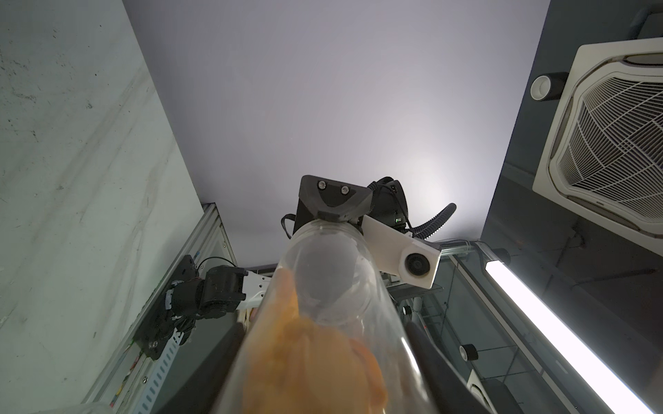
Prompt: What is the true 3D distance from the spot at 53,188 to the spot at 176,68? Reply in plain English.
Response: The spot at 176,68 lies at a distance from the spot at 53,188 of about 39.1 centimetres.

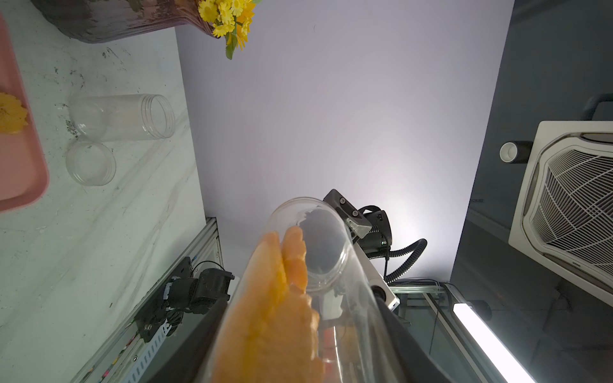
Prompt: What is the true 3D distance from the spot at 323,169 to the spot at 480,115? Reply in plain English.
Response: The spot at 480,115 lies at a distance from the spot at 323,169 of about 52.4 centimetres.

